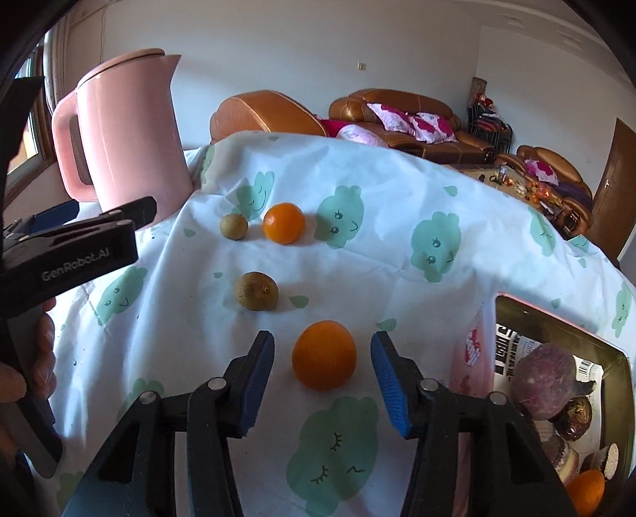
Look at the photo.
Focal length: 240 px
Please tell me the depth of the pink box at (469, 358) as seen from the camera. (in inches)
4.5in

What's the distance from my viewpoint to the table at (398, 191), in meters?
0.210m

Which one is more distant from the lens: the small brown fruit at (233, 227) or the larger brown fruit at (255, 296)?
the small brown fruit

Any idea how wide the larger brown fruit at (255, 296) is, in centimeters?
2.9cm

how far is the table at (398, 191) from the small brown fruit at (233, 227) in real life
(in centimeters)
15.4cm

